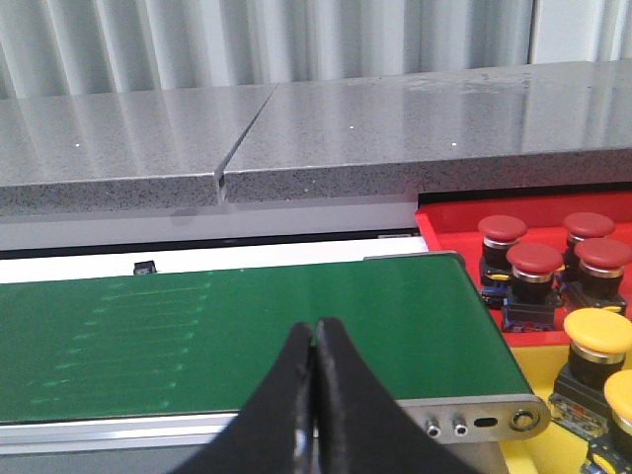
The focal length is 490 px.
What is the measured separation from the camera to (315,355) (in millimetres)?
95

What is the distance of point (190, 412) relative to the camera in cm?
25.9

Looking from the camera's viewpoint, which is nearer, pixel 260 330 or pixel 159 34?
pixel 260 330

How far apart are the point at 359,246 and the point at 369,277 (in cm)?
19.2

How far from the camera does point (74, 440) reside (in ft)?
0.854

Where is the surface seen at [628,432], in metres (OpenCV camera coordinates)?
(0.151, 0.099, 0.234)

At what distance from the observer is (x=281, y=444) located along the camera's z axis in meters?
0.067

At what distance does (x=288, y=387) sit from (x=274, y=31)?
42.32 inches

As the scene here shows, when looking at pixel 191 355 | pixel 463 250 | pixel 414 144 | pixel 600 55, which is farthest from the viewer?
pixel 600 55

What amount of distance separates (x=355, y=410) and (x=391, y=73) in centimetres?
108.7

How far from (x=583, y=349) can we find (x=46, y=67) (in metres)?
1.232

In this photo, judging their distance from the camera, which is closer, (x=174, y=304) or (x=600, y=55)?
(x=174, y=304)

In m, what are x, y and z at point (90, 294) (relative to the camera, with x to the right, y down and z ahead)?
(-0.169, 0.053, 0.372)

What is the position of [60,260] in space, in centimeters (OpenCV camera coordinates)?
(-29.9, 4.1, 58.1)

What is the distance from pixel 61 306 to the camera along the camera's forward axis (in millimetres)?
360

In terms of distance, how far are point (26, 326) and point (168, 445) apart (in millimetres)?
154

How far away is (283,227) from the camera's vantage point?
0.574m

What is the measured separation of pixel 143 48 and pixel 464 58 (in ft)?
2.345

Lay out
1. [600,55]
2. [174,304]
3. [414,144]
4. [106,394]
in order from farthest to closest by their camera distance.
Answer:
[600,55] > [414,144] > [174,304] > [106,394]

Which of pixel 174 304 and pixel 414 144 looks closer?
pixel 174 304

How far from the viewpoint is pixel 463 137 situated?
0.586 metres

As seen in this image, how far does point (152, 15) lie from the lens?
3.438 feet

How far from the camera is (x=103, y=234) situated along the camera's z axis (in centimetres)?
58.3
